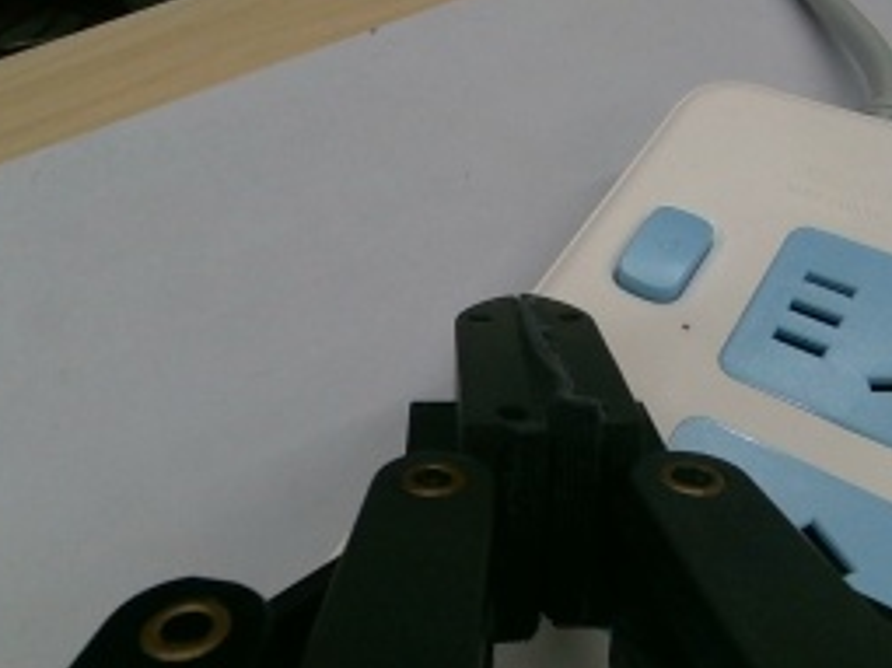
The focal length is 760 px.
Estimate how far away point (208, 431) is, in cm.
15.1
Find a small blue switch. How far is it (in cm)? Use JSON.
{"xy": [666, 253], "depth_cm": 12.3}
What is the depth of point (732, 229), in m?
0.127
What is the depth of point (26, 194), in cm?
19.9
